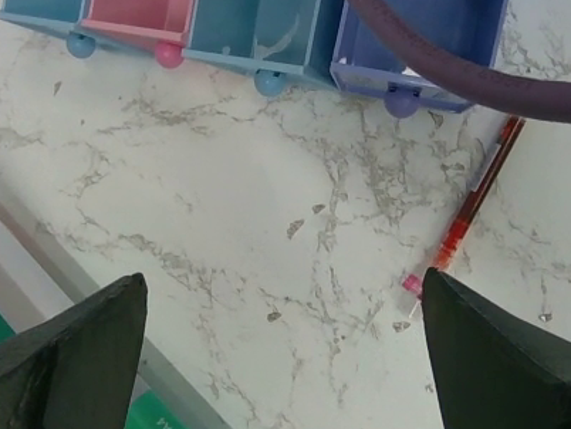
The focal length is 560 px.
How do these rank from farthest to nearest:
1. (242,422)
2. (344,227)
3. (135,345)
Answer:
1. (242,422)
2. (344,227)
3. (135,345)

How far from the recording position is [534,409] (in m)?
0.080

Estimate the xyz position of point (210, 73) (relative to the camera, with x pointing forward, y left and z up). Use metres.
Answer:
(0.388, 0.052, 0.098)

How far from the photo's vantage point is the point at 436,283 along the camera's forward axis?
134mm

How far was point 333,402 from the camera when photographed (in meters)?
0.363

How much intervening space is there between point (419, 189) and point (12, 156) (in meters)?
0.334

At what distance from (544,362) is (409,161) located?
0.263m

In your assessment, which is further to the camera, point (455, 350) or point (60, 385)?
point (455, 350)

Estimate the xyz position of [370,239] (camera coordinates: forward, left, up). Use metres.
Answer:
(0.350, -0.053, -0.016)

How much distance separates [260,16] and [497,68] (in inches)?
6.07

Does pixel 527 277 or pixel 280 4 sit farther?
pixel 280 4

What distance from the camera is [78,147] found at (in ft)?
1.425

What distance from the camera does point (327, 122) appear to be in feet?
1.172

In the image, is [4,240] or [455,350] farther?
[4,240]

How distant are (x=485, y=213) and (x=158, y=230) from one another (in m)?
0.226

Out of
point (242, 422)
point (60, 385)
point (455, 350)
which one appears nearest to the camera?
point (60, 385)

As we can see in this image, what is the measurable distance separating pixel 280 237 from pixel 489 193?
0.441 ft

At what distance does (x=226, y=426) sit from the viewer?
39.3cm

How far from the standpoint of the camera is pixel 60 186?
442 mm

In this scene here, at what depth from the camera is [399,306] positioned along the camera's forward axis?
0.344 metres

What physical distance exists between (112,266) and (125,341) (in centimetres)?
31.0

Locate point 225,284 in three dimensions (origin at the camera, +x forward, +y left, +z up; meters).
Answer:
(0.389, 0.042, -0.049)

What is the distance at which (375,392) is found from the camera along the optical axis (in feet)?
1.154
